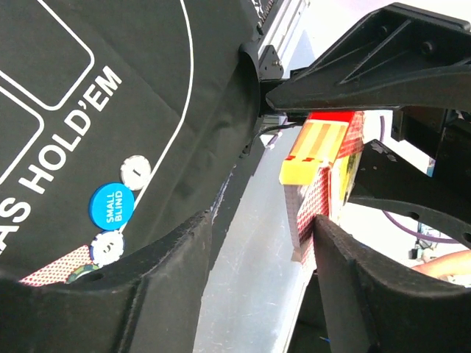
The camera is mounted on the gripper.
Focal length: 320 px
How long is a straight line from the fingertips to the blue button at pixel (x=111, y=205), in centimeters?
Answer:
The blue button at pixel (x=111, y=205) lies roughly 24.3 cm from the fingertips.
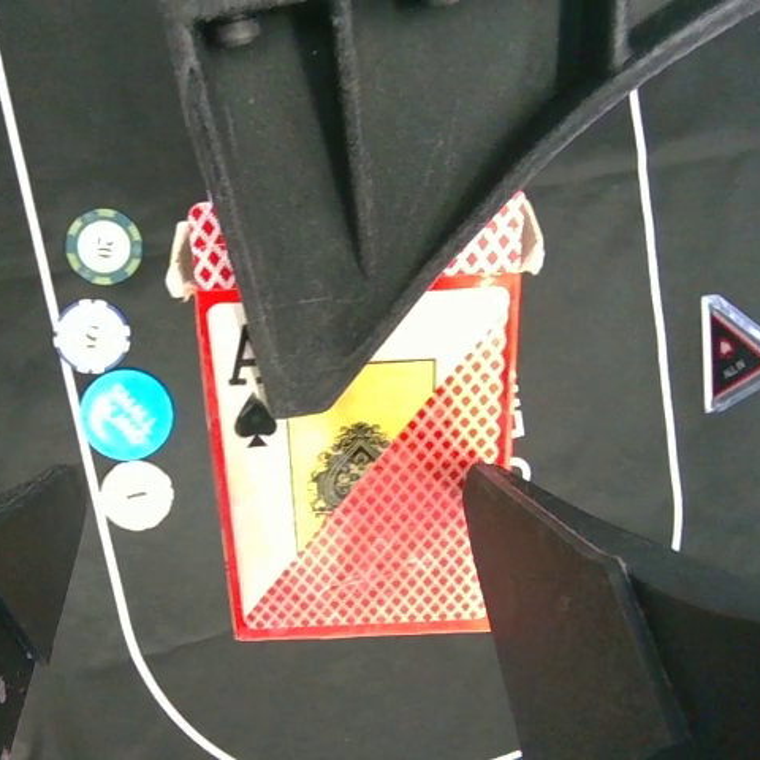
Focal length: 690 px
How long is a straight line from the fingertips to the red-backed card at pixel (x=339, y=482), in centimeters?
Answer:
The red-backed card at pixel (x=339, y=482) lies roughly 1.5 cm from the fingertips.
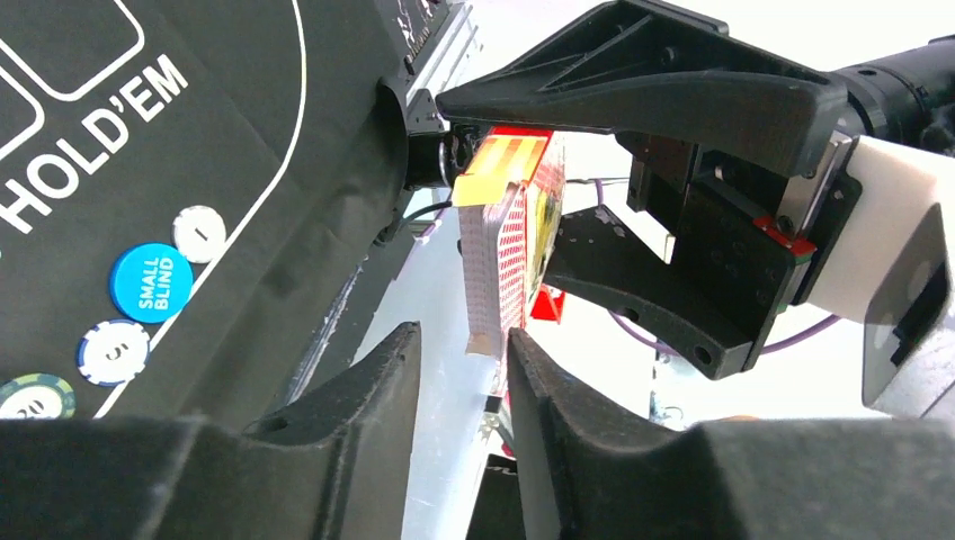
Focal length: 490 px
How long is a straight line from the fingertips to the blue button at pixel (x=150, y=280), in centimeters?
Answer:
The blue button at pixel (x=150, y=280) lies roughly 24.9 cm from the fingertips.
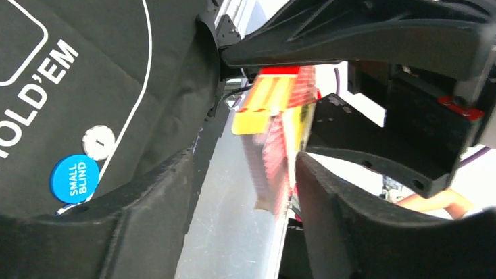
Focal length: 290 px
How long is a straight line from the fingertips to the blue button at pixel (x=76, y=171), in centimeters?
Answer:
The blue button at pixel (x=76, y=171) lies roughly 23.5 cm from the fingertips.
